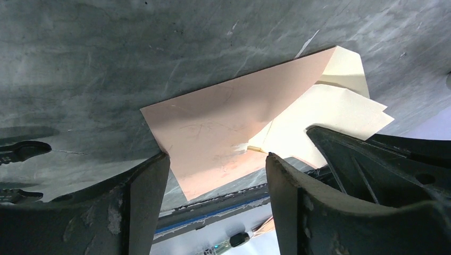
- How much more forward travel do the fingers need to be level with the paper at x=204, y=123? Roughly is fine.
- around 1 cm
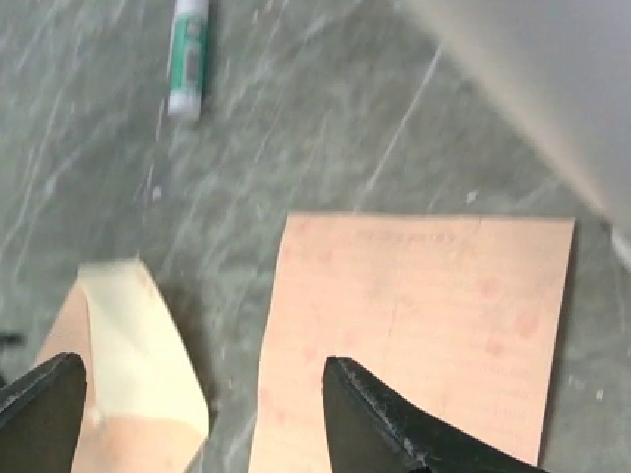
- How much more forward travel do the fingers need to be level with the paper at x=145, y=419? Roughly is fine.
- around 11 cm
